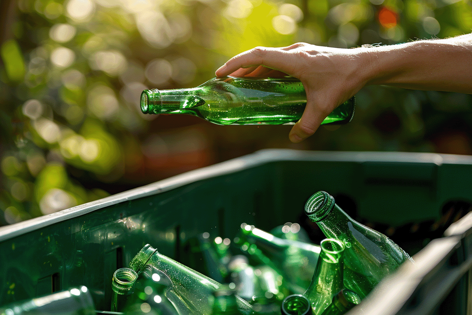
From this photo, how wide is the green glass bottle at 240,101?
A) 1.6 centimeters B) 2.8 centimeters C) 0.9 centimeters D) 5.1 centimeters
D
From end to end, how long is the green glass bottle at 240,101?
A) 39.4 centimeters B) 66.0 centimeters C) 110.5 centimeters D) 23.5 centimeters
D
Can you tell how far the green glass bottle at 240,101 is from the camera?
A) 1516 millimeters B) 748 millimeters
B
